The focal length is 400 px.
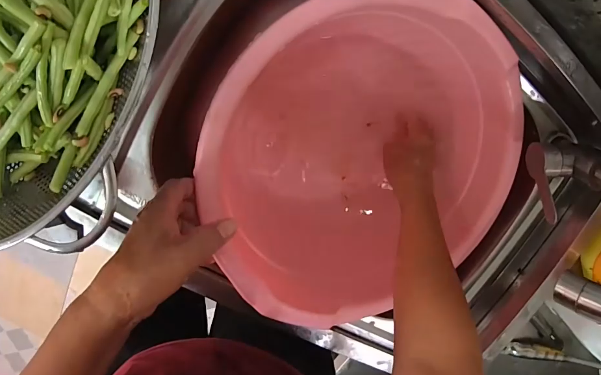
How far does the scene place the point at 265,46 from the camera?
30.4 cm

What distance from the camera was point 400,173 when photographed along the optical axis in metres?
0.460

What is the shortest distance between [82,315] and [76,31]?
19.1 cm

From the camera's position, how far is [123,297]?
0.802ft

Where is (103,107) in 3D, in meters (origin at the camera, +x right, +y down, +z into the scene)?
(-0.144, -0.063, 0.268)

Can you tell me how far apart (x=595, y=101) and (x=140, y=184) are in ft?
1.641

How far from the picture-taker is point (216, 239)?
0.940 ft

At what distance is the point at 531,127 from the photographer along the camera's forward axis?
1.465 ft

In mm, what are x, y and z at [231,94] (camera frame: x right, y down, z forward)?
(-55, -75, 312)

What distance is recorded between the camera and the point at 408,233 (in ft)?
1.383

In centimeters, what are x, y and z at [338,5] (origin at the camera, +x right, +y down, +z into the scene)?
(3.0, -15.3, 31.0)

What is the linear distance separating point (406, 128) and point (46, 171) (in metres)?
0.414

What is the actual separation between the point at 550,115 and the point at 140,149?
472 millimetres

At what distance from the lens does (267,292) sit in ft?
1.347

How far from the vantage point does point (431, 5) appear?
33.4 centimetres

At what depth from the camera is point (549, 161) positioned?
377mm
